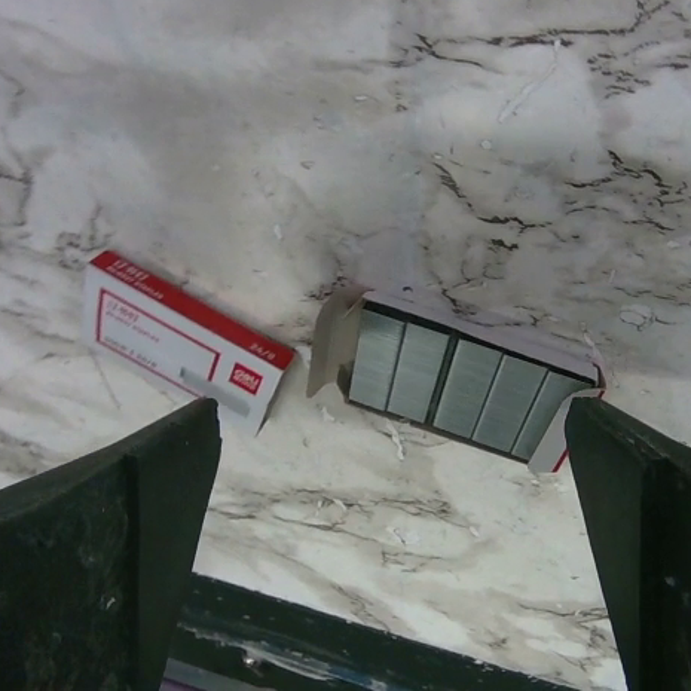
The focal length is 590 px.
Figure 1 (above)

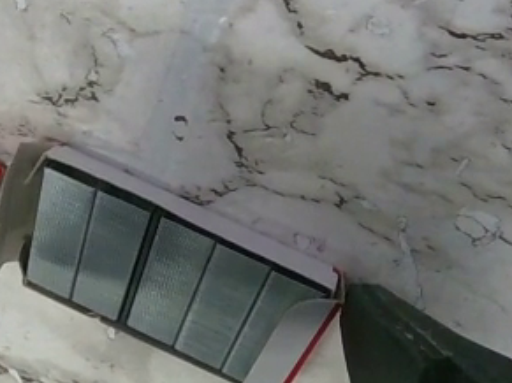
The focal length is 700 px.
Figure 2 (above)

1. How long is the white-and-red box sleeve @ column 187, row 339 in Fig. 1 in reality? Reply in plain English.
About 0.069 meters.
